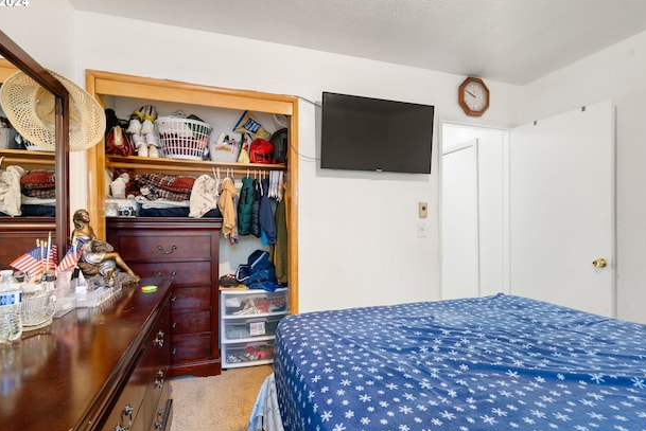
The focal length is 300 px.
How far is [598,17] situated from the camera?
6.52 feet

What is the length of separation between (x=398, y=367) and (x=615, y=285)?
7.45 ft

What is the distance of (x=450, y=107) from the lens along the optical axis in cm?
275

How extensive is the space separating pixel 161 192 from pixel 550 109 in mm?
3413

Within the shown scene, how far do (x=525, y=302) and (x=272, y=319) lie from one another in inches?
71.7

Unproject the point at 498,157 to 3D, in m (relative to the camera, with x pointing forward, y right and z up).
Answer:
(3.08, 1.76, 0.59)

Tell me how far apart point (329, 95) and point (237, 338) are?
2025mm

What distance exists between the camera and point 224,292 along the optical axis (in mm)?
2408

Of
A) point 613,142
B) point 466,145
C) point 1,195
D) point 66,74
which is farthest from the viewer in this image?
point 466,145

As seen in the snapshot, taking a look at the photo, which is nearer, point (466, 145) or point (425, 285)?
point (425, 285)

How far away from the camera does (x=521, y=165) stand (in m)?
2.84

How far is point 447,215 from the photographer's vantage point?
3.85 metres

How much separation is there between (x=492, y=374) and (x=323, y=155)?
176 cm

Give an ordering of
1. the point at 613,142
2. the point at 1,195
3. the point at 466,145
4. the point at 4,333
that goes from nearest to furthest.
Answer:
the point at 4,333, the point at 1,195, the point at 613,142, the point at 466,145

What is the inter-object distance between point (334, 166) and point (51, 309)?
1.83m

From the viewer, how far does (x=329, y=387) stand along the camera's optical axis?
2.85 feet

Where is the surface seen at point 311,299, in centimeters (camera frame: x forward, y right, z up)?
(237, -9, -66)

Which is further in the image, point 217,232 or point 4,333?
point 217,232

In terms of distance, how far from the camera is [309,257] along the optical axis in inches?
93.5

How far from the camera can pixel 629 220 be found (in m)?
2.20

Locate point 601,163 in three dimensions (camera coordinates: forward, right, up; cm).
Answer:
(225, 204, 38)

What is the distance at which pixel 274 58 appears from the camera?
229cm

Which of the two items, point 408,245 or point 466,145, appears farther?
point 466,145
